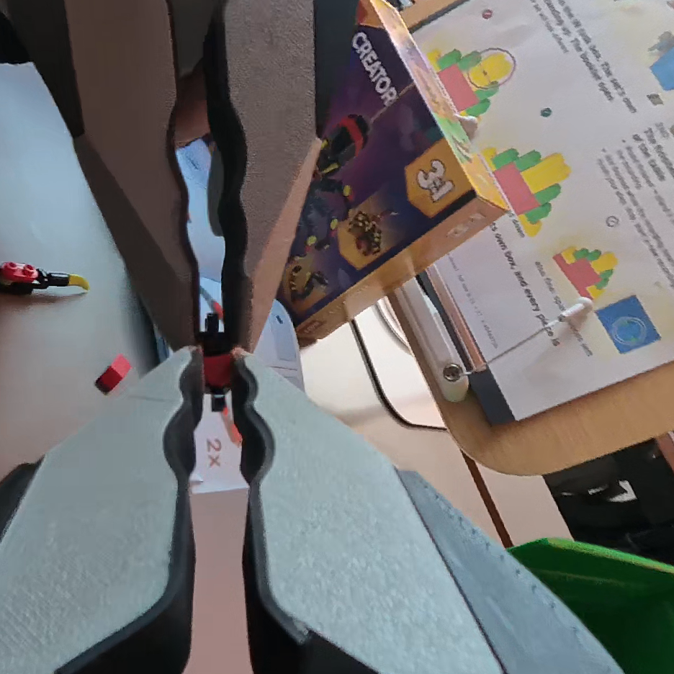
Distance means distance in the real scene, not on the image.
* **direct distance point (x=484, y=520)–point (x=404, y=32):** 353 mm
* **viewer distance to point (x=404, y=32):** 388 mm
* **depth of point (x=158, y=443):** 95 mm
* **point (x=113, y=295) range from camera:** 279 mm
